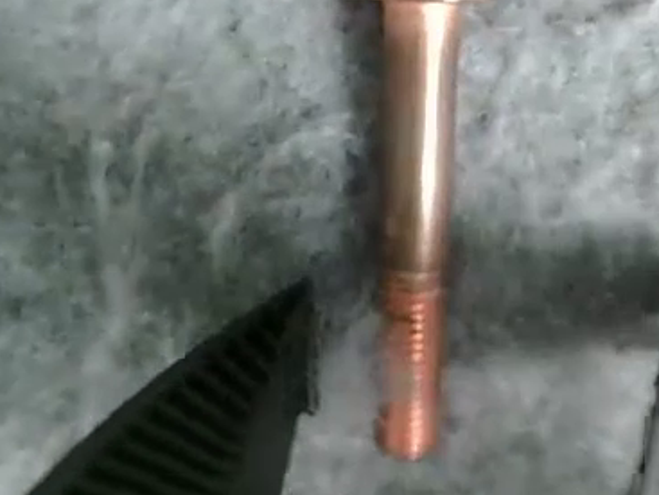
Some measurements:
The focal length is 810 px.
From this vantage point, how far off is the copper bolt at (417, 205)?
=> Estimated at 10.4 centimetres.
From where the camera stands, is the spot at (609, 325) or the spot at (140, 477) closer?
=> The spot at (140, 477).
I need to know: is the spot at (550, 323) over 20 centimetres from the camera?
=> no
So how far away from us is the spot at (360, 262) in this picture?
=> It's about 11.4 centimetres away.
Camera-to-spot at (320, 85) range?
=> Maybe 10.8 centimetres.
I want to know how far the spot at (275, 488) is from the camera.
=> Roughly 10.9 centimetres.
